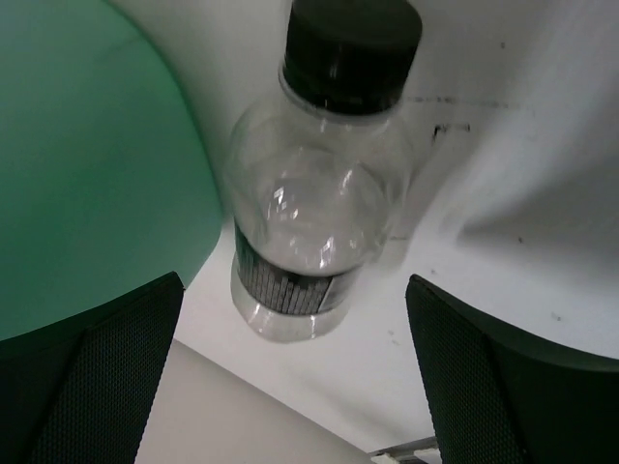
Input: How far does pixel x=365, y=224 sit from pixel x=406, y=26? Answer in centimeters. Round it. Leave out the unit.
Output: 5
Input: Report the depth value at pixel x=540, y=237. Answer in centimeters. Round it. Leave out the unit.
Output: 13
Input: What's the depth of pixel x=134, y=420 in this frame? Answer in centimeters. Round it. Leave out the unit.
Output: 11
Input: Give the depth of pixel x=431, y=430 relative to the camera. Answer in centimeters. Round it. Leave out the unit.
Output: 42
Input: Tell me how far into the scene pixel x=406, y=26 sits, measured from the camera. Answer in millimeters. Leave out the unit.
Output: 80
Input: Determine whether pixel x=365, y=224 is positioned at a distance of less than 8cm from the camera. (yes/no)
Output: no
